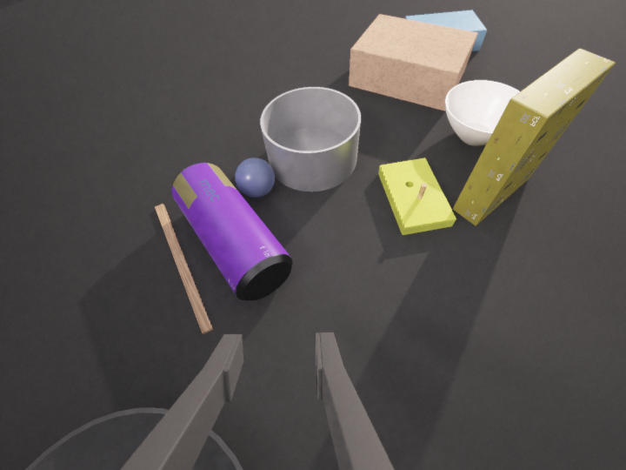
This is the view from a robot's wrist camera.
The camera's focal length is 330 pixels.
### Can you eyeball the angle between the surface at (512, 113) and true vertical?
0°.

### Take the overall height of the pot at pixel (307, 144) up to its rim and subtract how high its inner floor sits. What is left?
51 mm.

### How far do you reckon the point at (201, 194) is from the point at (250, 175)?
53 mm.

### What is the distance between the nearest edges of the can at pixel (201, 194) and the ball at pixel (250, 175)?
5 mm.

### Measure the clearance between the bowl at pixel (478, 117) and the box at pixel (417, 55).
8 mm.

